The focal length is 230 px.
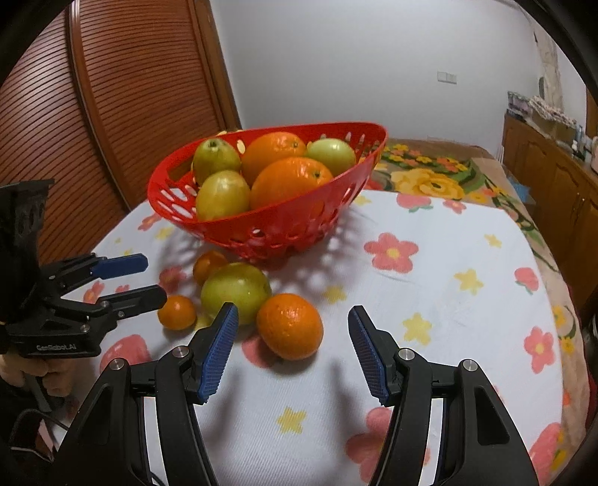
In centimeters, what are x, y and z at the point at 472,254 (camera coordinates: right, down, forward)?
(18.6, 0.8, 18.4)

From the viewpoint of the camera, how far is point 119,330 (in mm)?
187

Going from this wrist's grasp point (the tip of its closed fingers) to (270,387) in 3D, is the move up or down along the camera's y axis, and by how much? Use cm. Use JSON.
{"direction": "down", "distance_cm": 6.0}

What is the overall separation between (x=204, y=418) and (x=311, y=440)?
0.251 feet

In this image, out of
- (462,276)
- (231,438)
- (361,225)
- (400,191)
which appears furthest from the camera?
(400,191)

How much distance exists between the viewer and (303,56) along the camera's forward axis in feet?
4.764

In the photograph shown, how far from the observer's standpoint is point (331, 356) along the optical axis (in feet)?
0.487

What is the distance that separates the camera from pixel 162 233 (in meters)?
0.311

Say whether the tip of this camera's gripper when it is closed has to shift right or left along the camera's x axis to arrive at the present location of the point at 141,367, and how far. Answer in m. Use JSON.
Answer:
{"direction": "left", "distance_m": 0.058}

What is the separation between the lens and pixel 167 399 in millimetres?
49

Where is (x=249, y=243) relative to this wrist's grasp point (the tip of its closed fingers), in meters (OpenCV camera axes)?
(-0.034, -0.040, 0.044)

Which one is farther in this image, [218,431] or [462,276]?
[462,276]

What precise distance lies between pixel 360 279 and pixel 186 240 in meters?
0.222

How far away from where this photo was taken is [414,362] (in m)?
0.068

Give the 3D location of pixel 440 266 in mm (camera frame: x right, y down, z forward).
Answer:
(140, 18, 185)

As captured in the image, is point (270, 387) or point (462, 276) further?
point (462, 276)

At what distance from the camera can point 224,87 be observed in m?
1.694

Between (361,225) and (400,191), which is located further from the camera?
(400,191)

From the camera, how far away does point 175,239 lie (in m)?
0.291

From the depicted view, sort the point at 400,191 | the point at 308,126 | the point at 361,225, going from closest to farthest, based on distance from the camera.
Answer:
the point at 361,225 → the point at 308,126 → the point at 400,191

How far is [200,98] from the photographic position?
936 millimetres

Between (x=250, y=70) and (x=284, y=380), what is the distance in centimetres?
234.4

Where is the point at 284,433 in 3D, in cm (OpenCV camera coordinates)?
(-0.5, 11.9, 11.1)

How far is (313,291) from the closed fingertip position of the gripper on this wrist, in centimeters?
6.7

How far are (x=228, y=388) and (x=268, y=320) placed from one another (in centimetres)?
6.5

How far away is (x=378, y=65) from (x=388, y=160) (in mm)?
1117

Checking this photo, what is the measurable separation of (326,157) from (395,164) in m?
0.898
